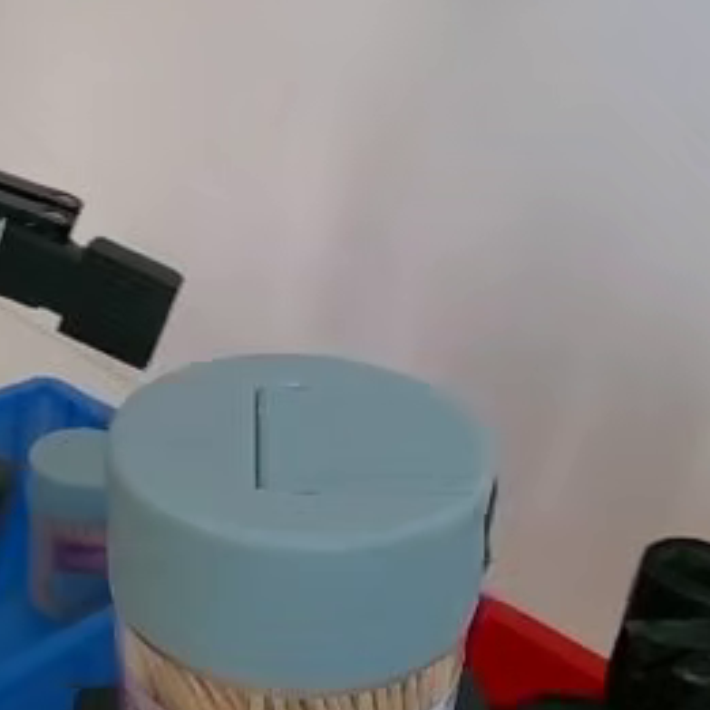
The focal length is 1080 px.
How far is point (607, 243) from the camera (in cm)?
47.8
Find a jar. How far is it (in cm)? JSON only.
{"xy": [300, 499], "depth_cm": 11.1}
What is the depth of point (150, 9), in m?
0.623
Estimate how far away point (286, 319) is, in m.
0.623
